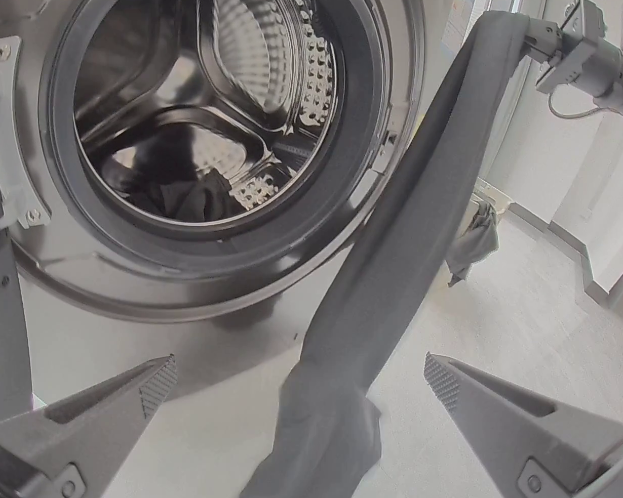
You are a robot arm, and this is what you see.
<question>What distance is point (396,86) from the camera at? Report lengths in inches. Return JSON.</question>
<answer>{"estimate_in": 10.7}</answer>
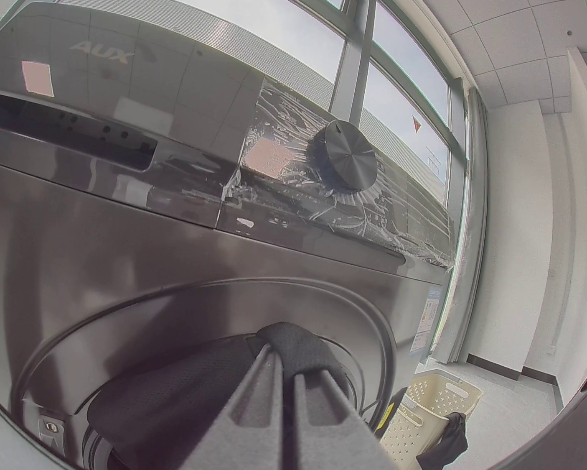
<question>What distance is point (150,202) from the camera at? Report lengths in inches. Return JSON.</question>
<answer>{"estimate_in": 4.1}</answer>
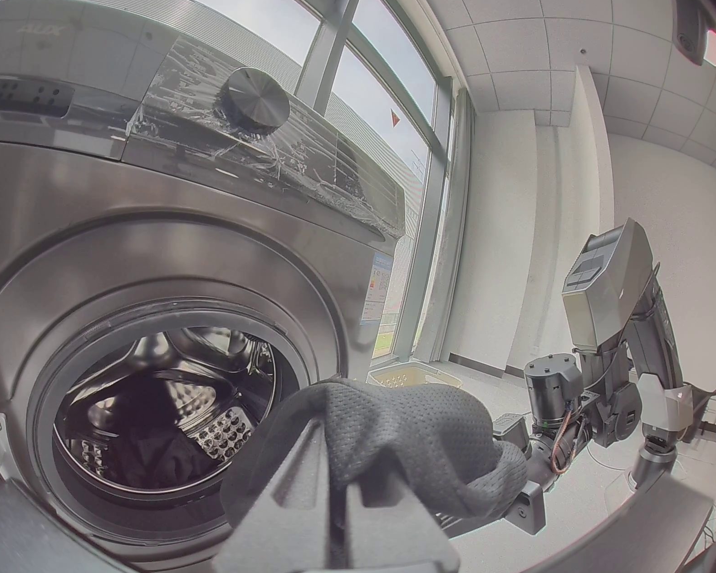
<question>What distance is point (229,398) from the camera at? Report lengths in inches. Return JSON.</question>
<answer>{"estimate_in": 19.9}</answer>
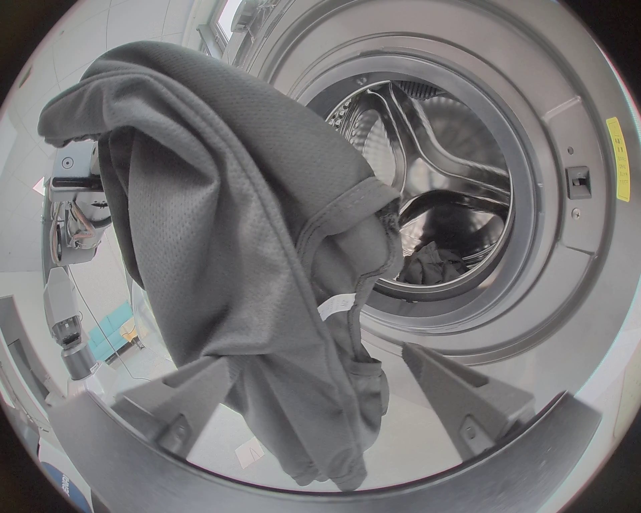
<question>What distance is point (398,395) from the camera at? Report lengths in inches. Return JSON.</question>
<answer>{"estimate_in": 12.7}</answer>
